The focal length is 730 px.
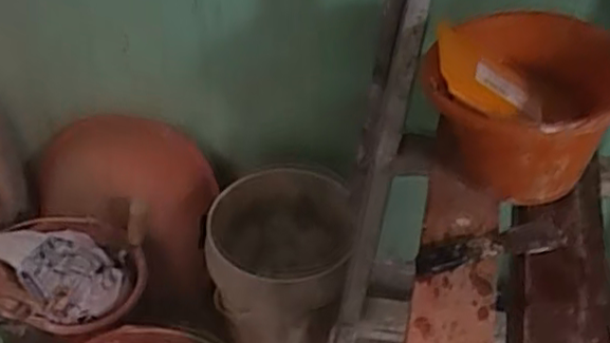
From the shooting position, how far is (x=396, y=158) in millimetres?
1086

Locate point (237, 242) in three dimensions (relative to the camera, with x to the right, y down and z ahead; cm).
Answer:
(-14.9, 15.7, 161.1)

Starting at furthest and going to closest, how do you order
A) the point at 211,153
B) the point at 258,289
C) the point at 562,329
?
the point at 211,153 → the point at 258,289 → the point at 562,329

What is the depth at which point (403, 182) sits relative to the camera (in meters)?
1.56

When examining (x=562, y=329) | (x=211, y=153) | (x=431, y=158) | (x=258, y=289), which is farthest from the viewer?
(x=211, y=153)

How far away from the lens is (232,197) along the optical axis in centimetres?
155.6

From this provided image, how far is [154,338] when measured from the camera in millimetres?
1393

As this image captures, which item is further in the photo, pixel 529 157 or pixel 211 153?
pixel 211 153

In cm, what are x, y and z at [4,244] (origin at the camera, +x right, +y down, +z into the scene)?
(-56.4, 13.8, 138.5)

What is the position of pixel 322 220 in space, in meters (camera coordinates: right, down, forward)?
(0.037, 0.100, 1.489)

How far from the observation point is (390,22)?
1.04 meters

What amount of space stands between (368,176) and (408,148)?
12.1 cm

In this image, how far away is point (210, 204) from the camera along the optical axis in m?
1.54

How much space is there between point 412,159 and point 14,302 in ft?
2.63

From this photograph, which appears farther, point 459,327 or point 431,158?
point 431,158

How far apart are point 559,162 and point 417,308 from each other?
242mm

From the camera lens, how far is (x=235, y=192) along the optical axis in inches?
60.56

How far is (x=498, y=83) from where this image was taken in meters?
0.88

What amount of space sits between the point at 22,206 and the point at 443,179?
3.843 ft

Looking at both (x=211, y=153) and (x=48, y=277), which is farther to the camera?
(x=211, y=153)

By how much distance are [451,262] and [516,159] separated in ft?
0.47

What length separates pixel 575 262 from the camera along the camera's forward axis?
2.785 ft

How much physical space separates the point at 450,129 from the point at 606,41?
0.778ft
